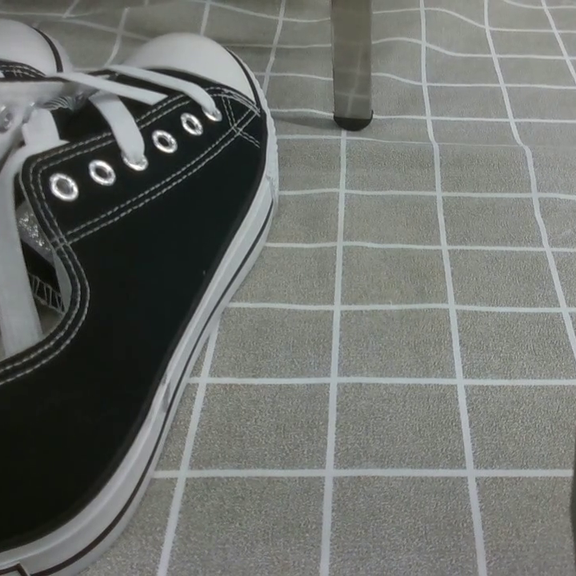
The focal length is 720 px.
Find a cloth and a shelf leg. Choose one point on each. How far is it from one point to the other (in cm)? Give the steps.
Cloth: at (510, 280), depth ≈ 33.2 cm
Shelf leg: at (350, 65), depth ≈ 41.4 cm
Offset in the image plane ≈ 14.7 cm
Depth offset = 41.4 - 33.2 = 8.2 cm
Straight-line distance = √(offset in the image plane² + depth offset²) = √(14.7² + 8.2²) = 16.8 cm
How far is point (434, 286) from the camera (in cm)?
32.7
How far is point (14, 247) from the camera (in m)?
0.217
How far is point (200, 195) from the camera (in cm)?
27.7
